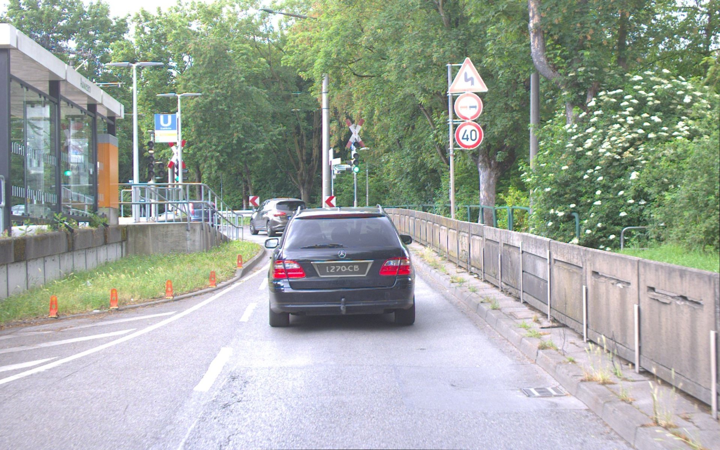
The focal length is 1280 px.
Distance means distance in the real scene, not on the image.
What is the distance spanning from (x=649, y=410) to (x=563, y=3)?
19970 millimetres

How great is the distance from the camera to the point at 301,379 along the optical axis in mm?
11153

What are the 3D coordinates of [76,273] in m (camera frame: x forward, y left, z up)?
(22.34, 4.89, -0.92)

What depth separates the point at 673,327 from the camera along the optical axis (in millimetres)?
9469

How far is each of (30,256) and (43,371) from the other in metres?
7.27

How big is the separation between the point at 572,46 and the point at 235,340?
1683 centimetres

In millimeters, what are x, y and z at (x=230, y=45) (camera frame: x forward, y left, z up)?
(67578, 6705, 9140)

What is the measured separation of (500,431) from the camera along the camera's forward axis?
28.8 ft

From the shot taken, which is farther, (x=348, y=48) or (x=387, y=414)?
(x=348, y=48)

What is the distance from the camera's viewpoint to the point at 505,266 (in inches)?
765

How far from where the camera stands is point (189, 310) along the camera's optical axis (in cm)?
1845

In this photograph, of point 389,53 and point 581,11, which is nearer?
point 581,11

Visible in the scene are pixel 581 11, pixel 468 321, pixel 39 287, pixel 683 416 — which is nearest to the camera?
pixel 683 416

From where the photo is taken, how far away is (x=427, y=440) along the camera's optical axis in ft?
27.8

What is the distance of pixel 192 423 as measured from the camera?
9094 millimetres

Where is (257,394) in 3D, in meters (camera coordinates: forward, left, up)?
(10.38, 0.81, -1.40)

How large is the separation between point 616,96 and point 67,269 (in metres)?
12.4

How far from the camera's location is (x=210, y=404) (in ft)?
32.7

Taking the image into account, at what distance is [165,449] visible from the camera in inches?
318

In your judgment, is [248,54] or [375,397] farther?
[248,54]

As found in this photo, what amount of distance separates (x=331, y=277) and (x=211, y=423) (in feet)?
16.9

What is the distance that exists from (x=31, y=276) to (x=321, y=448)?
39.7 feet

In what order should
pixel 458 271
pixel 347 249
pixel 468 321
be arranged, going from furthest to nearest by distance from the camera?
pixel 458 271 → pixel 468 321 → pixel 347 249
